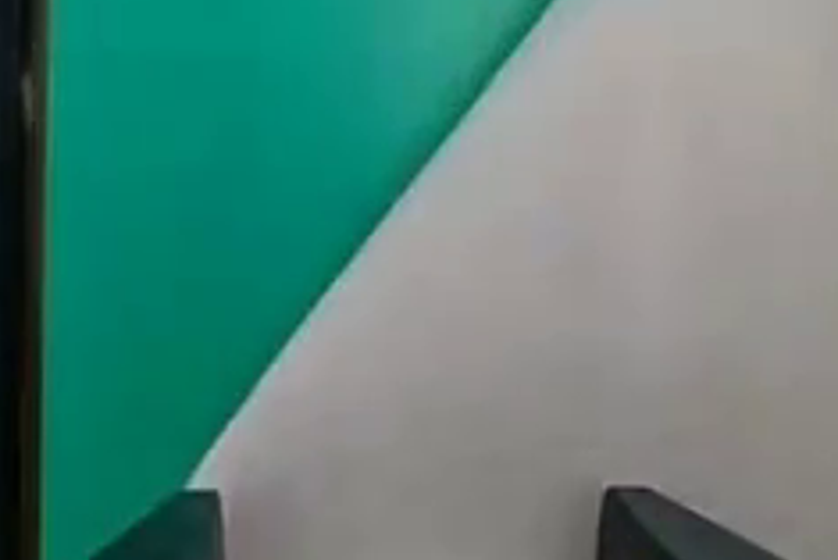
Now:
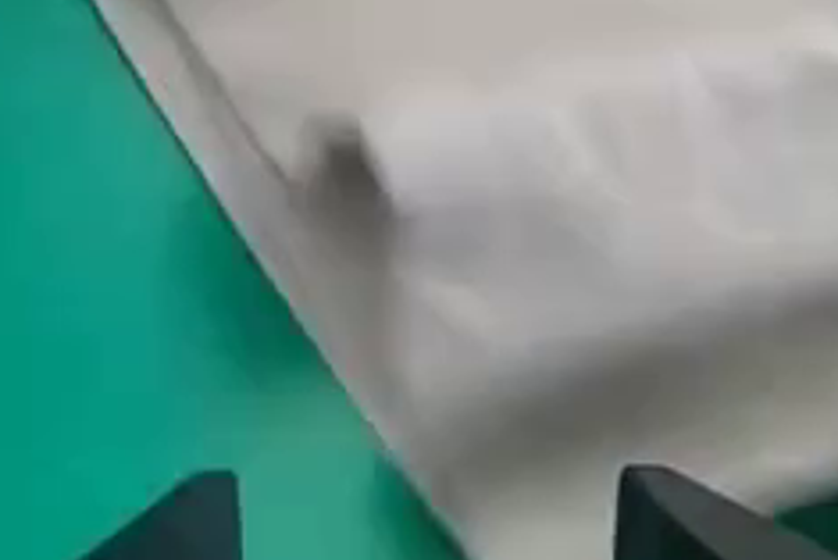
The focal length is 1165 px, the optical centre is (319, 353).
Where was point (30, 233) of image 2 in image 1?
out of view
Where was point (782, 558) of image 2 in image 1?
on the gripper
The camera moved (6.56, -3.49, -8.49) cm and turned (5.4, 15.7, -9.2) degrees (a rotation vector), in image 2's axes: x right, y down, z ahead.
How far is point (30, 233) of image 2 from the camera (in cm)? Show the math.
In image 1: out of view, so can't triangulate
Estimated depth: about 21.7 cm
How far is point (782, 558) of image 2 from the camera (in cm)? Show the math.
In image 1: it moves with the camera, so can't triangulate
Estimated depth: about 8.6 cm
